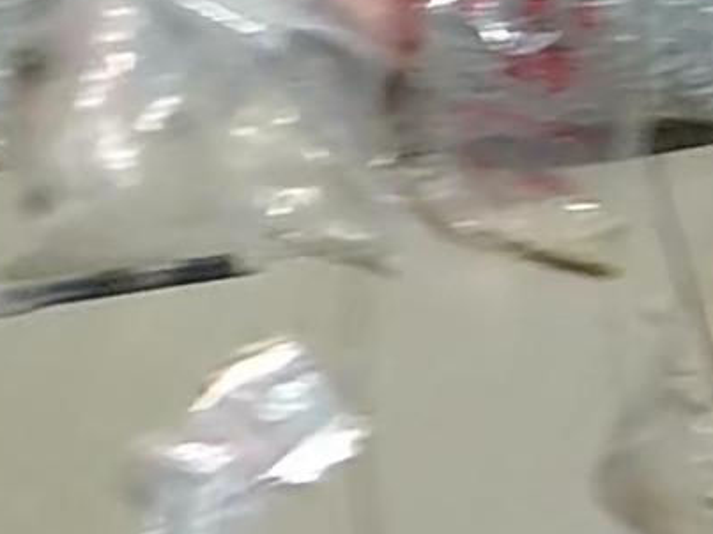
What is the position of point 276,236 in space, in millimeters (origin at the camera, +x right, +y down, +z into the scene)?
(-36, -14, 557)

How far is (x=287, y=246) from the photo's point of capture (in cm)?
55.4

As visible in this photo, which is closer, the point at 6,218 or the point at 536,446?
the point at 536,446

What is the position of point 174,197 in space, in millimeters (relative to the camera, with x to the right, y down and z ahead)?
(-85, -33, 573)

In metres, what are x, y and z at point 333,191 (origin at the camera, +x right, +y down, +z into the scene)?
(-0.011, -0.036, 0.574)

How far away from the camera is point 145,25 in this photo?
60.2cm

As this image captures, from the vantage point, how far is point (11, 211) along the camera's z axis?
58.4 centimetres

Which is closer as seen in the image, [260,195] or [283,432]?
[283,432]

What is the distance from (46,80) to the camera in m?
0.62

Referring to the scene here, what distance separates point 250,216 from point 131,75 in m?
0.10

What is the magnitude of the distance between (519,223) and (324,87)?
115mm

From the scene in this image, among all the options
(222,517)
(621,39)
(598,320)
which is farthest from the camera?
(621,39)

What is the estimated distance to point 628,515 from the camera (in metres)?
0.45

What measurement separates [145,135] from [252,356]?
0.455 ft

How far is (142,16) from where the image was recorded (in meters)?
0.60

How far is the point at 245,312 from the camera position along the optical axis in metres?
0.54

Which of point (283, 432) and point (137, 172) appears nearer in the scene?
point (283, 432)

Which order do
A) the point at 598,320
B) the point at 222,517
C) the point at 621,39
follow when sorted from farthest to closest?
the point at 621,39 → the point at 598,320 → the point at 222,517

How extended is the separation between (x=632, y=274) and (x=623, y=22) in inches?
4.75

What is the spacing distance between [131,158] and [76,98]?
4.6 centimetres

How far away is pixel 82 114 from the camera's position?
595 millimetres

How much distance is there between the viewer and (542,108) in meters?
0.56

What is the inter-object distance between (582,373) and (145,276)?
0.20 metres
